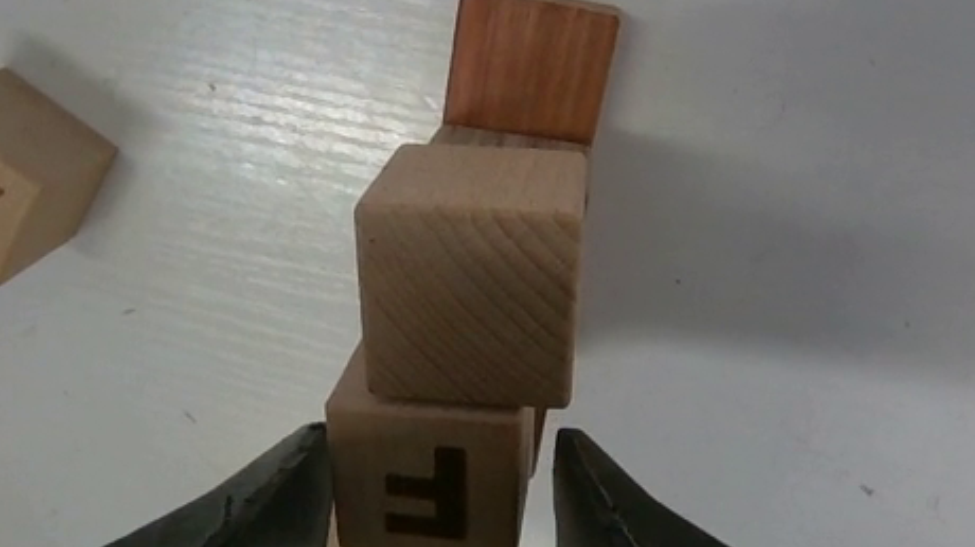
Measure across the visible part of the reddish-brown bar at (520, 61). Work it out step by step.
Actual size ≈ 2.9 cm
Opposite edges: (453, 51), (608, 75)
Size in the image = √((608 - 453)² + (75 - 51)²) = 157 px
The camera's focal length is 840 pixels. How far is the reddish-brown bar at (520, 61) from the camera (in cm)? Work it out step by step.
Distance = focal length × actual size / size in the image = 840 × 2.9 / 157 = 15.5 cm
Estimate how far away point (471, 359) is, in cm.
11.9
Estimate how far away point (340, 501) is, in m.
0.134
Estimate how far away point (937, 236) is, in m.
0.173
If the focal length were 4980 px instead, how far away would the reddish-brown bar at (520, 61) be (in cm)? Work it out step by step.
Distance = focal length × actual size / size in the image = 4980 × 2.9 / 157 = 92.0 cm
